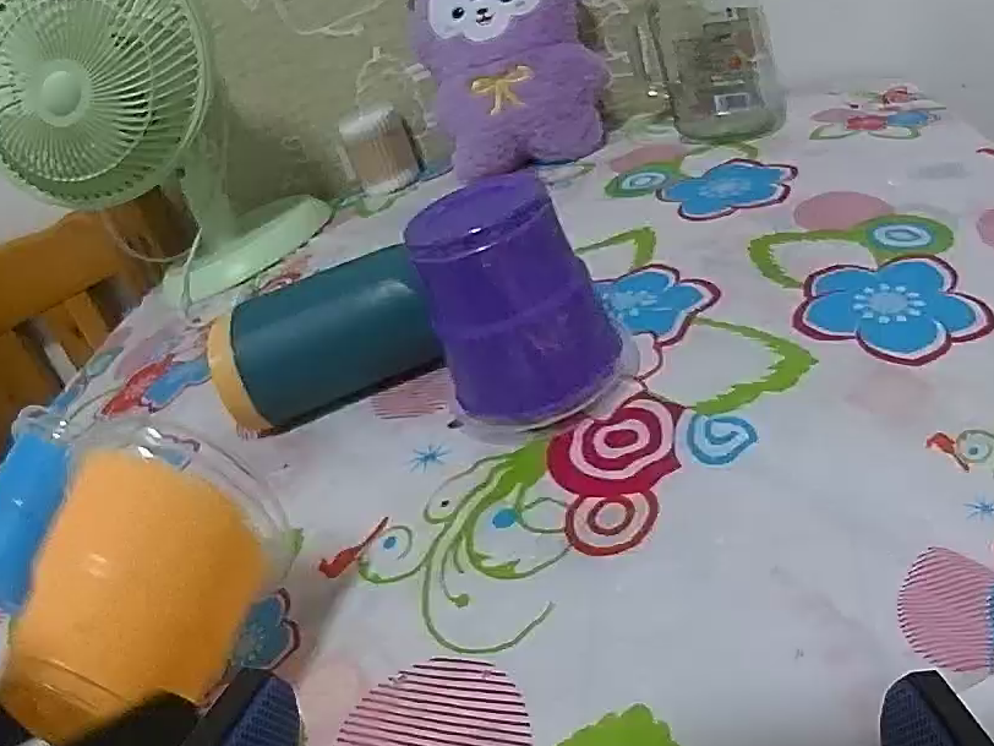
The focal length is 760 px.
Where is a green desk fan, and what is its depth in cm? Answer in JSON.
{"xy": [93, 97], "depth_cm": 40.4}
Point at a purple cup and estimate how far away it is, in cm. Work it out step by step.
Location: (529, 335)
Edges: (452, 192), (564, 416)
Size in the image = √((564 − 452)² + (416 − 192)²) = 250 px
Real size ≈ 9.0 cm
Distance from the camera = focal length × real size / size in the image = 760 × 9.0 / 250 = 27.4 cm
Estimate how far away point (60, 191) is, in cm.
45.9
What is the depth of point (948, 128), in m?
0.43
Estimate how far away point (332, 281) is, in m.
0.32
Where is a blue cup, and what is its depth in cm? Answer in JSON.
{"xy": [26, 489], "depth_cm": 25.4}
